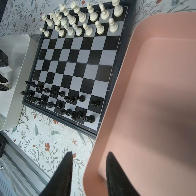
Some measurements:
Prompt: Along the gripper's forward direction, how far do the fingertips have left to the pink tray @ <176, 85> (centimetres)? Leave out the unit.
Response: 8.9

Prompt: How far is the pink tray @ <176, 85> laterally from where the fingertips are (centimetres)? Leave out the unit. Use signs: + is right.
Response: +13.1

Prompt: Where is the pink tray @ <176, 85> vertically relative to where my hand is pointing, in the wrist camera image (centimetres)? Leave out the unit. Use signs: + is down.
Response: -2.7

